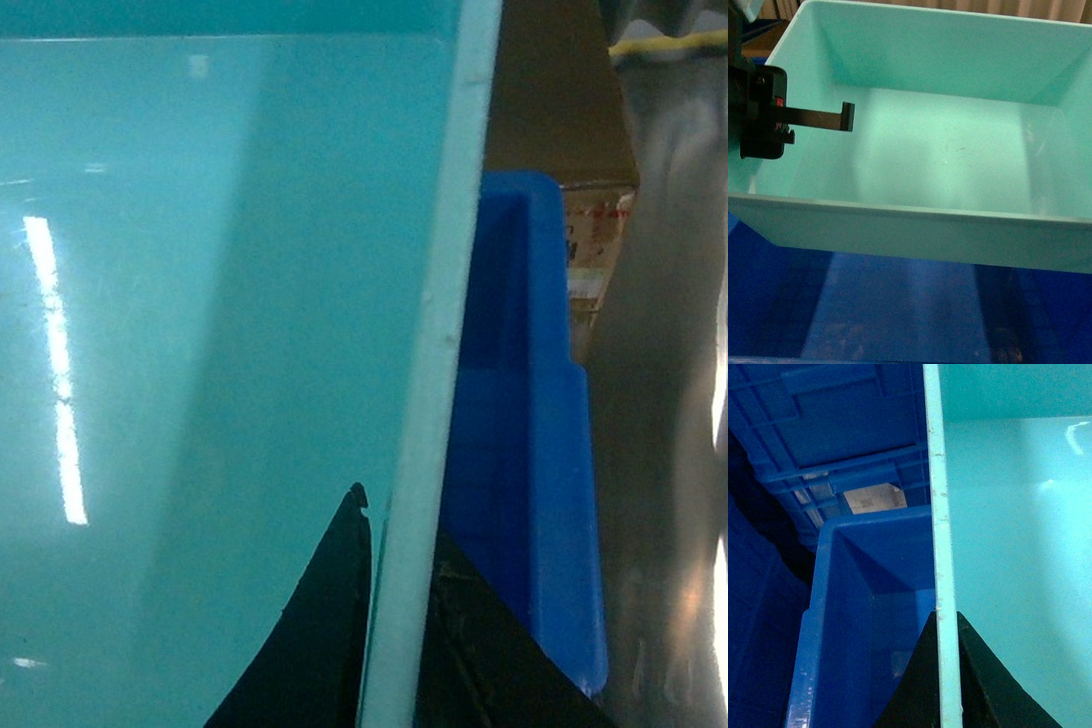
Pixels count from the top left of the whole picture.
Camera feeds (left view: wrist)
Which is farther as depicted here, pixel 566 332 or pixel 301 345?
pixel 566 332

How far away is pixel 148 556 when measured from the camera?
0.151m

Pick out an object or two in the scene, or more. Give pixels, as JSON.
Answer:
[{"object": "brown board", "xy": [552, 92]}]

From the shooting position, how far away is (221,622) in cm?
14.4

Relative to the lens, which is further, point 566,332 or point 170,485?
point 566,332

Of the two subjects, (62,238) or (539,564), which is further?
(539,564)

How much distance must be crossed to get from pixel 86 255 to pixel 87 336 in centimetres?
2.4

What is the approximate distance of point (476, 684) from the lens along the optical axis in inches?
2.52

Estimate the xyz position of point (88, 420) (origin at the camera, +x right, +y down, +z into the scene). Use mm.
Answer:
(-76, 16, 164)

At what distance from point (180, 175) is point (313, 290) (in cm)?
5.5

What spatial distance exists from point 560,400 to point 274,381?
0.137m

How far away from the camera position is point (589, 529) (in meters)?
0.221

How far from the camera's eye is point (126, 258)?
171 millimetres

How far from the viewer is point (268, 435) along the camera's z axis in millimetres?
156

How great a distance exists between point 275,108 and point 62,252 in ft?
0.246

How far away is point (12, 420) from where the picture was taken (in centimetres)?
16.5

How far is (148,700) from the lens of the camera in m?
0.140

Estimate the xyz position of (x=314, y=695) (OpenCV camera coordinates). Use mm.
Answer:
(-5, 34, 61)
